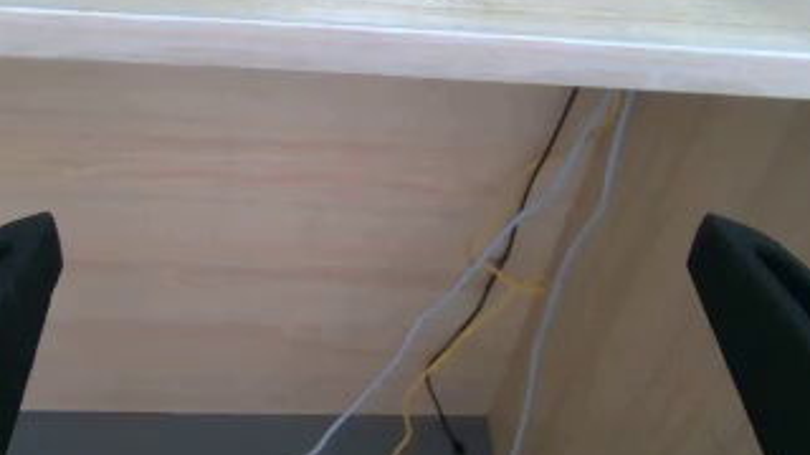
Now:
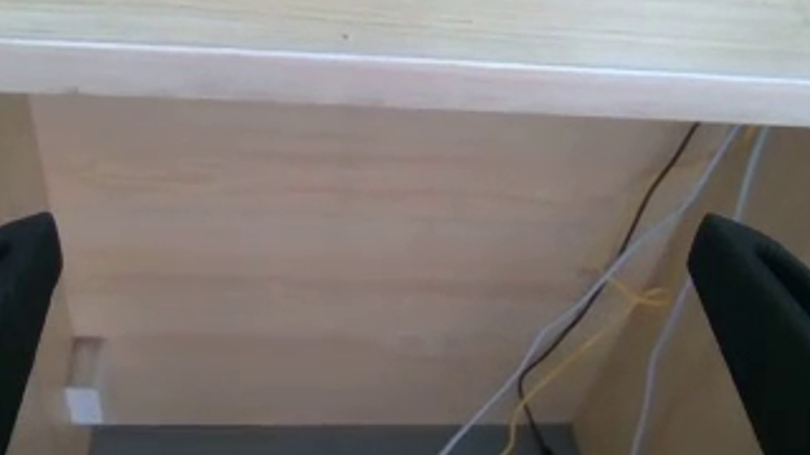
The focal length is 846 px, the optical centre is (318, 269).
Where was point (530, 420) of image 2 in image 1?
[438, 412]
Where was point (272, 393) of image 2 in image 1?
[178, 378]
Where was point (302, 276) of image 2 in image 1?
[193, 261]
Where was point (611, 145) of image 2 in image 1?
[488, 132]
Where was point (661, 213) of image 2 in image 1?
[546, 203]
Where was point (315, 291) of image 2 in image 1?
[208, 277]
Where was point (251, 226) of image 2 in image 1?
[136, 209]
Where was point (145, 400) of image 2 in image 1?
[52, 383]
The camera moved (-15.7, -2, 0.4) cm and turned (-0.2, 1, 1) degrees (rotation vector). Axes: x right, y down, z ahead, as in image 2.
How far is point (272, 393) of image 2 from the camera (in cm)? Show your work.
Match in image 1: (178, 378)
Lens distortion: small
Corrected for the turn = (178, 378) rotated by (0.2, -1, -1) degrees = (165, 378)
Disparity in x = 165 - 272 = -107 px
Pixels from centre = 165 - 318 = -153 px
Depth = (focal length · move right - pixels from centre · move ahead) / disparity = (846 · (-15.7) - (-153) · 0.4) / (-107) = (-13282.2 - (-61.2)) / (-107) = -13221 / (-107) = 123.6 cm
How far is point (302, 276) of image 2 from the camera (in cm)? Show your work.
Match in image 1: (193, 261)
Lens distortion: small
Corrected for the turn = (193, 261) rotated by (0.2, -1, -1) degrees = (178, 260)
Disparity in x = 178 - 302 = -124 px
Pixels from centre = 178 - 318 = -140 px
Depth = (focal length · move right - pixels from centre · move ahead) / disparity = (846 · (-15.7) - (-140) · 0.4) / (-124) = (-13282.2 - (-56)) / (-124) = -13226.2 / (-124) = 106.7 cm
